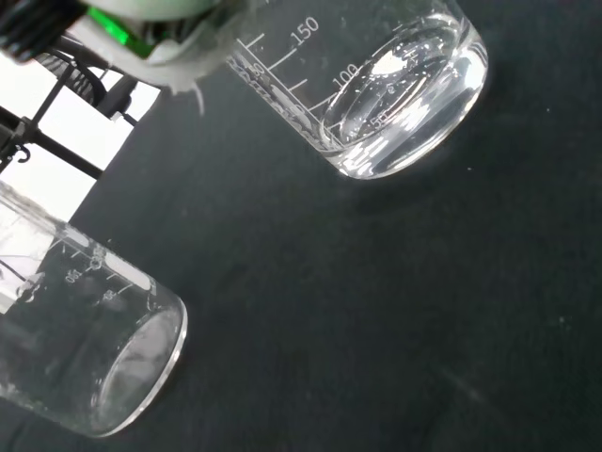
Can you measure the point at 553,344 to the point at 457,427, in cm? That's roughly 2.5 centimeters.
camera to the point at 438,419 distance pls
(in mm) Somewhere near 120 millimeters.
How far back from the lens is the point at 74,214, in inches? About 21.3 inches from the camera.
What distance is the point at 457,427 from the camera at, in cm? Around 11.6 centimeters.
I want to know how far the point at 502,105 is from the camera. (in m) Its depth is about 0.169 meters.
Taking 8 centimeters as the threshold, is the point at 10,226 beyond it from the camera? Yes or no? Yes.
